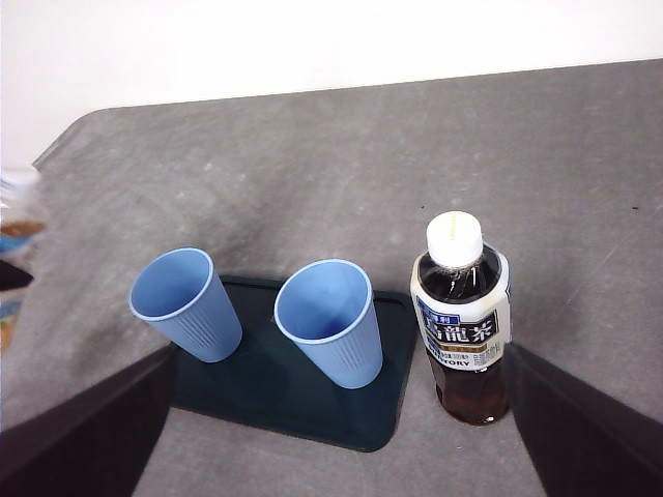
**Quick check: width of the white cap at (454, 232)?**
1.2 inches

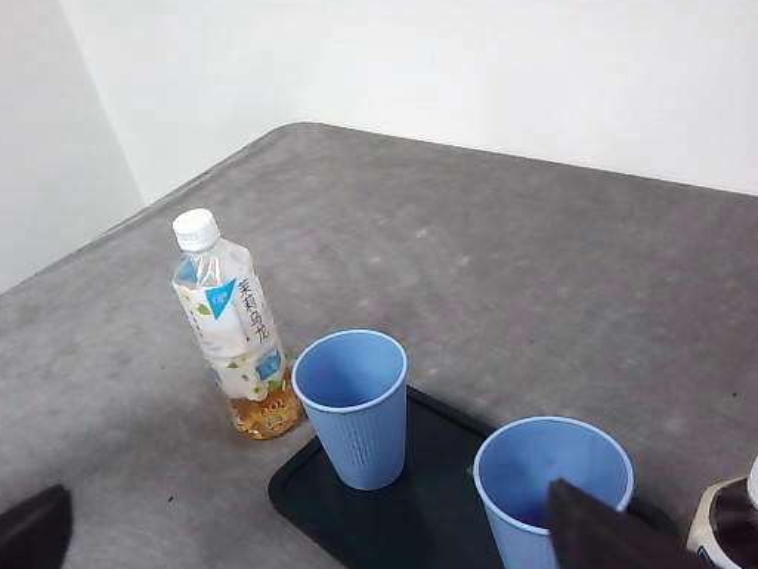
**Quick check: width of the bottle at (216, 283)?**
2.3 inches

